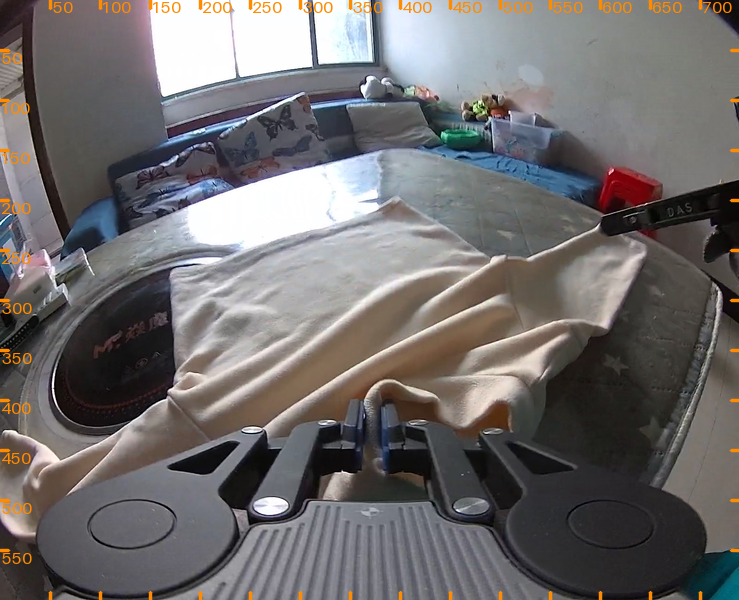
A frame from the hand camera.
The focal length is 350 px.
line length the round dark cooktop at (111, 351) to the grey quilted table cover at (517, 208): 20 inches
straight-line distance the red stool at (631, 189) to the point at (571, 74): 34 inches
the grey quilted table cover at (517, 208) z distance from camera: 17 inches
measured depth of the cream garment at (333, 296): 11 inches
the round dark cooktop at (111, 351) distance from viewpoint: 10 inches
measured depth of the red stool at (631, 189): 48 inches
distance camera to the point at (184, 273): 13 inches
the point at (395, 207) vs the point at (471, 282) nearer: the point at (471, 282)
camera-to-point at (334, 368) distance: 8 inches
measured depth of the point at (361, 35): 94 inches
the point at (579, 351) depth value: 8 inches
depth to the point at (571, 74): 55 inches
